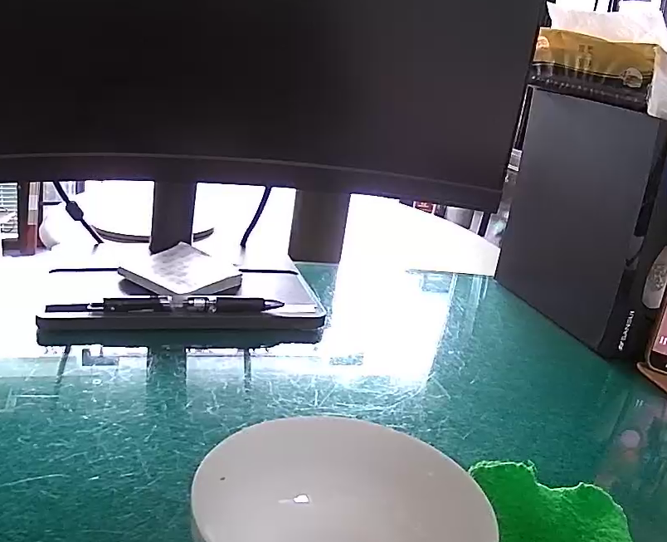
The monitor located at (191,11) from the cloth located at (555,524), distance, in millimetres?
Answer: Around 396 millimeters.
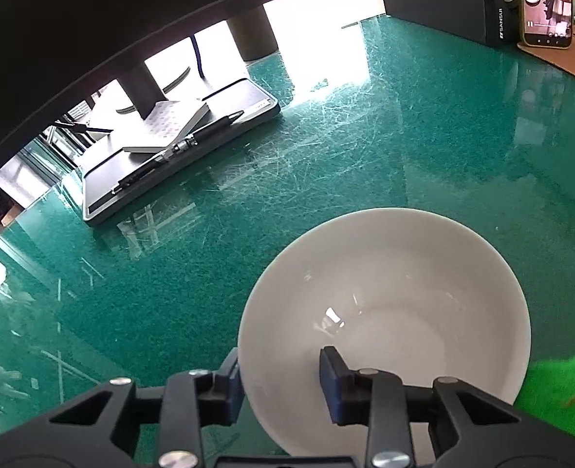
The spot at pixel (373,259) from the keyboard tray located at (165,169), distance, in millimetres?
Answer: Around 235 millimeters.
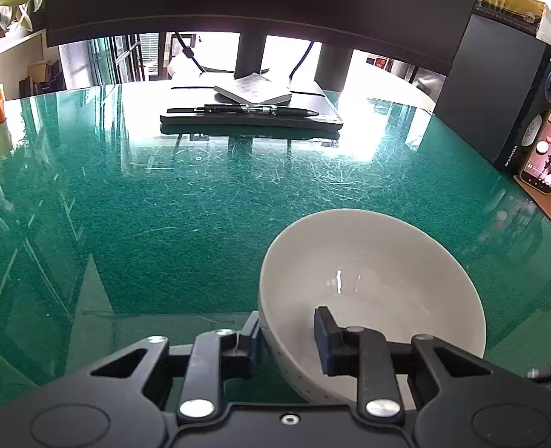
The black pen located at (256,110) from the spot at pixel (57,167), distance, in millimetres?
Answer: Around 232 millimeters.
